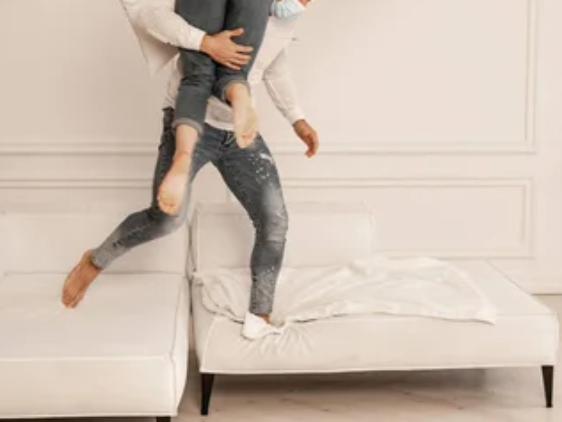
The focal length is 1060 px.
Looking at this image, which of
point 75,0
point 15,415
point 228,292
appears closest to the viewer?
point 15,415

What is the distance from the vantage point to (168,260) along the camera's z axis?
4.20 meters

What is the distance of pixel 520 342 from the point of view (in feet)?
12.1

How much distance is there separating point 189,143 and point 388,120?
86.2 inches

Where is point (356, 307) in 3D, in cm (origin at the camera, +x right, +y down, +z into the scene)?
(26, 33, 369)

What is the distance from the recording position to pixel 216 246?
4208 mm

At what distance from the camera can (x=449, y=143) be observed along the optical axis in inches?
215

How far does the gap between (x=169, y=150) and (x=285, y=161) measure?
64.9 inches

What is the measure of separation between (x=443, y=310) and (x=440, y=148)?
74.9 inches

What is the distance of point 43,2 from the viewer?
17.2 ft

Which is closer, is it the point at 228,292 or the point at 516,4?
the point at 228,292

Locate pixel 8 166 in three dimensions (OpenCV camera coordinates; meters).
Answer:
(-1.37, -0.22, 5.34)

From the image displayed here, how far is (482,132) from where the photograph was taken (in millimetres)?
5486

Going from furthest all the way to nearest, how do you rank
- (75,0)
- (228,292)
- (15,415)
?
1. (75,0)
2. (228,292)
3. (15,415)

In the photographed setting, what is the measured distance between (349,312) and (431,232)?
76.0 inches

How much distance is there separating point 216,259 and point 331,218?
1.64 feet

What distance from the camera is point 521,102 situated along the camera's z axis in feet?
18.0

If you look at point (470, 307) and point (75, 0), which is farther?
point (75, 0)

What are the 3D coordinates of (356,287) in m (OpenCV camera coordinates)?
(0.28, 0.28, 3.92)

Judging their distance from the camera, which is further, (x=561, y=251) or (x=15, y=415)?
(x=561, y=251)

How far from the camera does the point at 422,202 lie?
18.0ft

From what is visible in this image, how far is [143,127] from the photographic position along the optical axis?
5.35 m

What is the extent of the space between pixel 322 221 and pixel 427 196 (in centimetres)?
133
